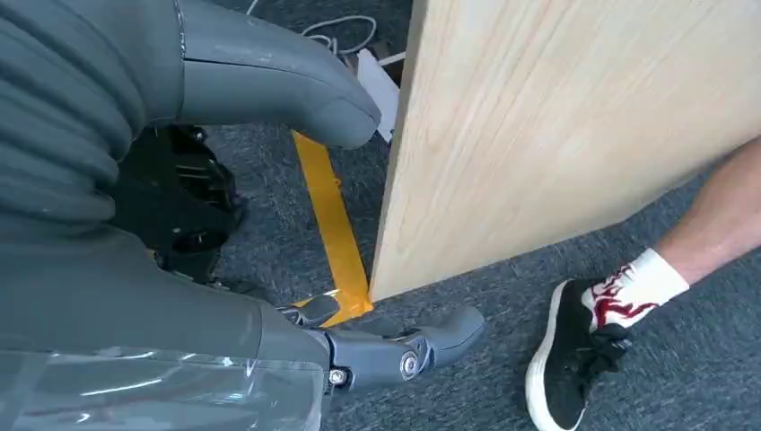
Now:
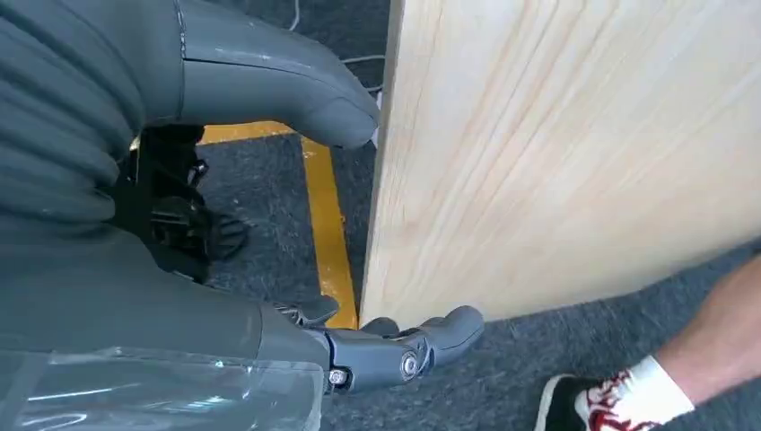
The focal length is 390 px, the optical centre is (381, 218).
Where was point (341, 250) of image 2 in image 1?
[341, 212]
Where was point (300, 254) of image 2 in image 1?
[300, 220]
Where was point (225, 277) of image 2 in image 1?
[230, 250]
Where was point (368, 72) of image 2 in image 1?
[342, 33]
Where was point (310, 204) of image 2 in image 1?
[303, 170]
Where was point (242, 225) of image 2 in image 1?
[240, 198]
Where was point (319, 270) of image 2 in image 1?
[321, 233]
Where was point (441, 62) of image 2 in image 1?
out of view
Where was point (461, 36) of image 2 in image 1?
out of view
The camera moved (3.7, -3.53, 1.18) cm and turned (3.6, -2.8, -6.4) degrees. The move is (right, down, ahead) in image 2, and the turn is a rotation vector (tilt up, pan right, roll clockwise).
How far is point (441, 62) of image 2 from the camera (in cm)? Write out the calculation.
Same point in image 1: out of view, so can't triangulate
Depth ≈ 16.0 cm
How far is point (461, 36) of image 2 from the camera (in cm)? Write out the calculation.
Same point in image 1: out of view, so can't triangulate
Depth ≈ 15.1 cm
